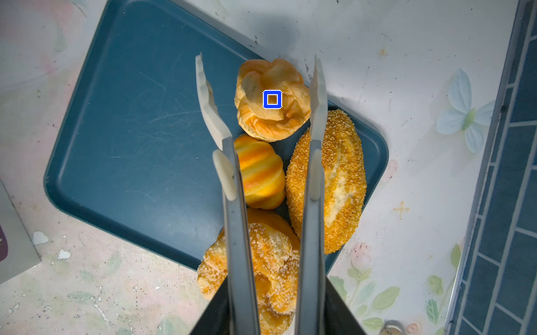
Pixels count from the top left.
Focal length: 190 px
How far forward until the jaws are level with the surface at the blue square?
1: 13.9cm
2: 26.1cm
1
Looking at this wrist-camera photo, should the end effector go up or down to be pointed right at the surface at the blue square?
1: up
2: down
1
